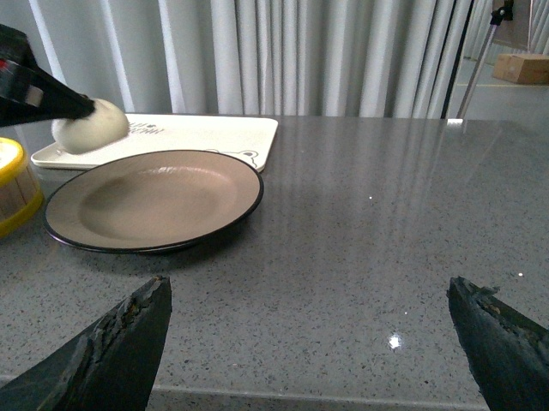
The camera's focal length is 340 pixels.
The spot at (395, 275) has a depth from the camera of 12.7 inches.
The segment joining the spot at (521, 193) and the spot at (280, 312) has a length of 15.6 inches.
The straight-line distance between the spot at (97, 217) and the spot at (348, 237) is 10.7 inches.
